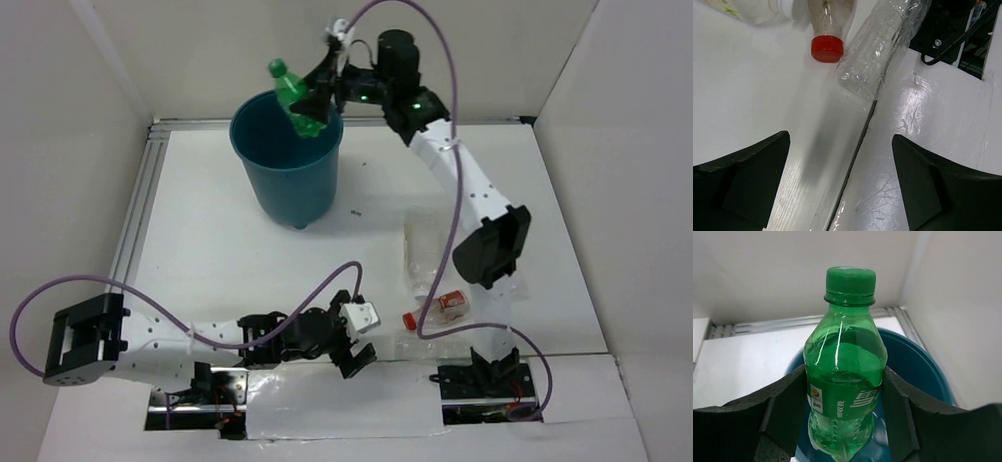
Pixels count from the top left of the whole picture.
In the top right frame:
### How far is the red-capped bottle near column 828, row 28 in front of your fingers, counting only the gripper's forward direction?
14.4cm.

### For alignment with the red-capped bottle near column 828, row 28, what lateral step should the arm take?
Left 1.8cm.

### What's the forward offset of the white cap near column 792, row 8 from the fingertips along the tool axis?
15.1cm.

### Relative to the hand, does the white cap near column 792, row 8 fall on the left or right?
Left.

